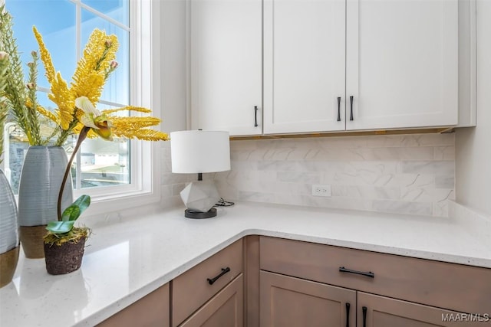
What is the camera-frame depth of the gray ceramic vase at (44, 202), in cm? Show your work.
Edges: (42, 146), (42, 257)
Actual size parallel to the image plane ≈ 35.2 cm
Apparent size = 257 - 146 = 111 px
Focal length ≈ 250 px
Depth = focal length * actual size / apparent size = 250 * 35.2 / 111 = 79.3 cm
